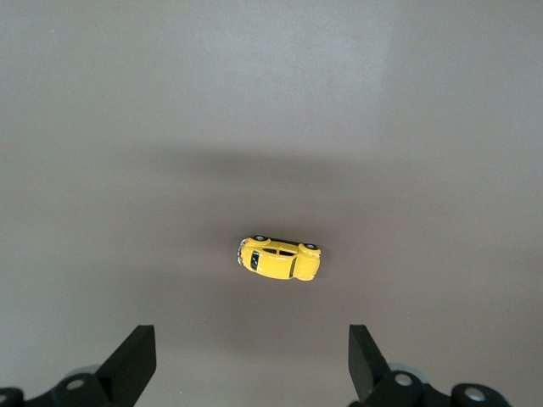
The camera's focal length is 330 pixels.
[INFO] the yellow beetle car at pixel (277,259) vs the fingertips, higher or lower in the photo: higher
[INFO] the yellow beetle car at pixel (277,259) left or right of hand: right
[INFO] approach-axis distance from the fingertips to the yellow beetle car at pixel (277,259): 24.9 centimetres
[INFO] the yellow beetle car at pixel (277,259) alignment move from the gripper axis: right 1.5 centimetres / down 2.5 centimetres
